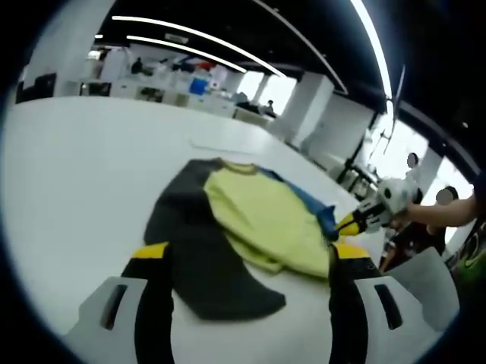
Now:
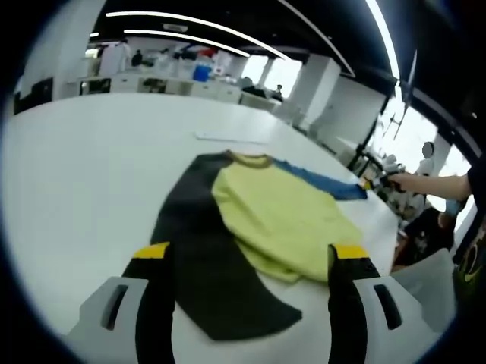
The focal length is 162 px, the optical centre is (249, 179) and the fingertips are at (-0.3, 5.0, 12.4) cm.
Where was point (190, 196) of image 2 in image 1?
[182, 195]
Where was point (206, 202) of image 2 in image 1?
[198, 199]
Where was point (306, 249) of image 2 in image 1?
[288, 243]
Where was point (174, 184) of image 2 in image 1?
[168, 184]
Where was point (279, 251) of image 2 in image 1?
[265, 244]
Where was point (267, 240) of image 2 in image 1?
[253, 233]
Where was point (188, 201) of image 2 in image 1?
[181, 199]
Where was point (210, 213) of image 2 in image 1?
[201, 209]
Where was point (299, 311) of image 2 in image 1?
[283, 295]
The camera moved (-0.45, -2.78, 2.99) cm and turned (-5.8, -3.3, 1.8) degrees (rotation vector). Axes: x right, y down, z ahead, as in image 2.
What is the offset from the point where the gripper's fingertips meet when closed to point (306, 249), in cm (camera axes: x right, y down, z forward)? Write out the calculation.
Match in image 1: (288, 243)
Lens distortion: too large to triangulate
Depth ≈ 21.1 cm
Right of the camera ≈ 8.4 cm
Down from the camera ≈ 10.3 cm
From the fingertips = (right, down, depth) - fingertips = (8.4, 10.3, 21.1) - (-0.3, 5.0, 12.4) = (8.7, 5.3, 8.7) cm
Between the fingers? no
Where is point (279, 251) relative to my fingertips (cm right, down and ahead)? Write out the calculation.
Match in image 1: (265, 244)
Lens distortion: too large to triangulate
Depth ≈ 19.9 cm
Right of the camera ≈ 4.1 cm
Down from the camera ≈ 9.7 cm
From the fingertips = (right, down, depth) - fingertips = (4.1, 9.7, 19.9) - (-0.3, 5.0, 12.4) = (4.4, 4.7, 7.5) cm
Between the fingers? no
